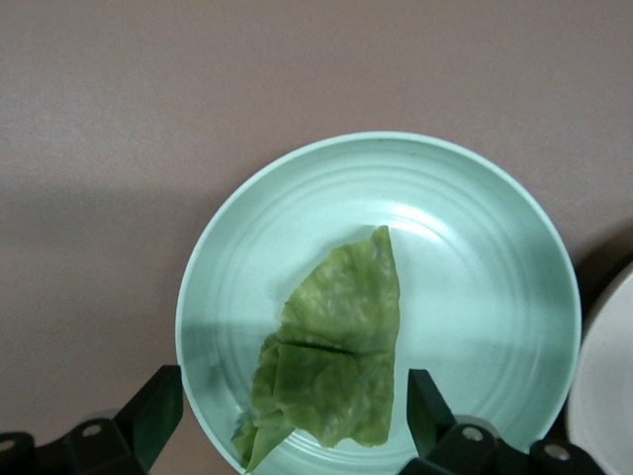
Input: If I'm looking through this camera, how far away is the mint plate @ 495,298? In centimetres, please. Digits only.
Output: 20.4
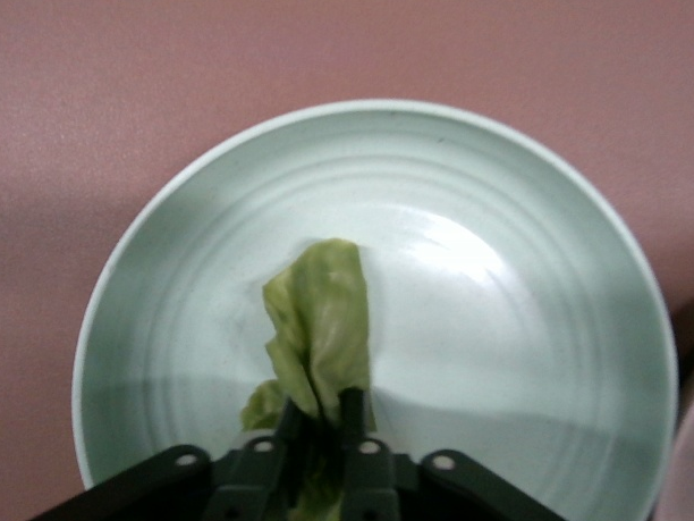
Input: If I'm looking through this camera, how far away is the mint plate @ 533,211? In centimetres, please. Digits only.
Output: 14.8
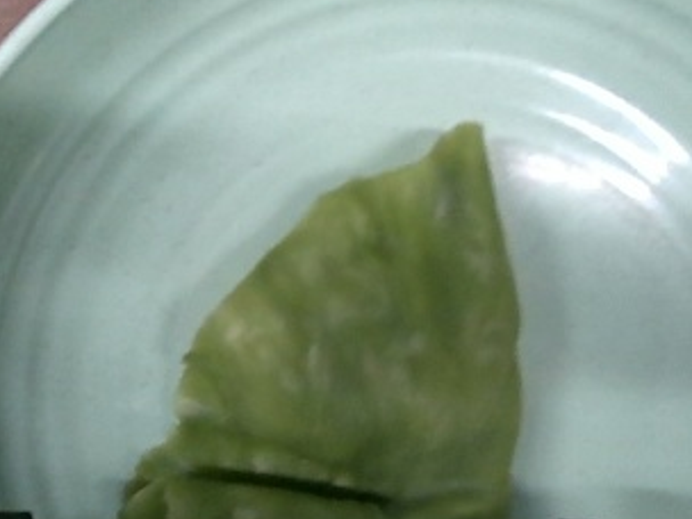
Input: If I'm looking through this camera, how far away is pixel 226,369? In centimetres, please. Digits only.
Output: 15.1
